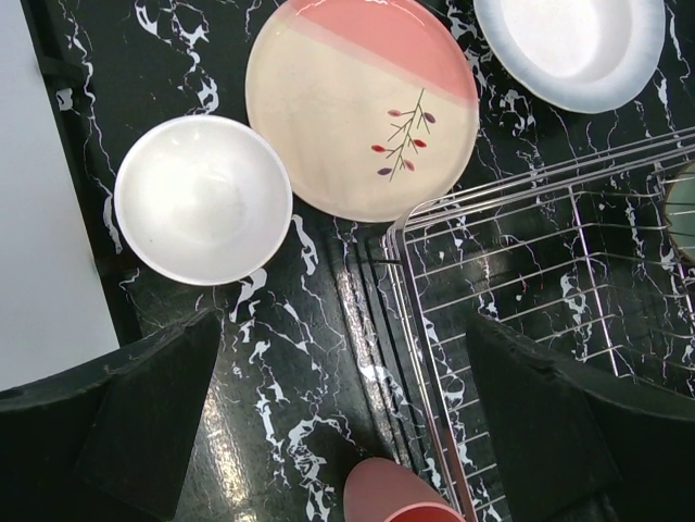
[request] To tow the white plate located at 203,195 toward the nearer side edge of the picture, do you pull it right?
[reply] no
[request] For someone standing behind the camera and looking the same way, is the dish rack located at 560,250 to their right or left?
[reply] right
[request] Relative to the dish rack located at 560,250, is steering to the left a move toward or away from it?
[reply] away from
